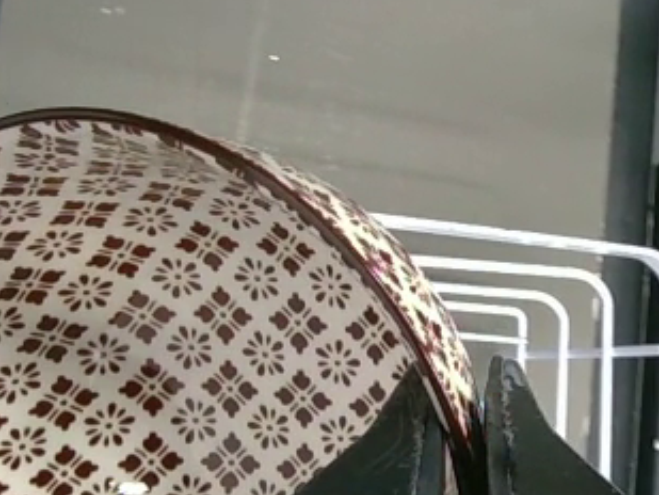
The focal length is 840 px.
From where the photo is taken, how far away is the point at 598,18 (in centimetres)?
41.8

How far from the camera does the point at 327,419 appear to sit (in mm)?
170

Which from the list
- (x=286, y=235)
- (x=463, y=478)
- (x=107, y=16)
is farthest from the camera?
(x=107, y=16)

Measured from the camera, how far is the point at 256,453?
0.18 metres

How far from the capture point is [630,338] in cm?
41.4

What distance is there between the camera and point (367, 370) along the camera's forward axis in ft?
0.54

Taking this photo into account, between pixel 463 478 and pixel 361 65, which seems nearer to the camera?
pixel 463 478

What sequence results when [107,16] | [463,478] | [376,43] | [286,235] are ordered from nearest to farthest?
1. [463,478]
2. [286,235]
3. [107,16]
4. [376,43]

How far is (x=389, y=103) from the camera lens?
382 mm

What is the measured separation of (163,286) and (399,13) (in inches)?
9.79

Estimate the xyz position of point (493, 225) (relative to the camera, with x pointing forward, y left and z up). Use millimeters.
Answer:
(387, -77, 11)

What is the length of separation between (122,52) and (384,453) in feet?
0.95

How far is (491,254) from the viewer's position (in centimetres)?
38.4

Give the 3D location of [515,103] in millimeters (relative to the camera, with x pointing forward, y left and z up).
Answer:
(399, -90, 70)

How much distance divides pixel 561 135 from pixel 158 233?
279mm

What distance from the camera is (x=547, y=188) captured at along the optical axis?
1.305ft

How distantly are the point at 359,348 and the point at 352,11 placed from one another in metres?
0.25

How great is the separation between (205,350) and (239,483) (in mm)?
29

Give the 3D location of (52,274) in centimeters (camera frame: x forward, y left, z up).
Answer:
(17.9, 5.5, -0.6)

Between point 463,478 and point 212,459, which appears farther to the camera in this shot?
point 212,459

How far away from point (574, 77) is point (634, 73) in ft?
0.13

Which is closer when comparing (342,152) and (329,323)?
(329,323)

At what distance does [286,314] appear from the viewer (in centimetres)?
17.3
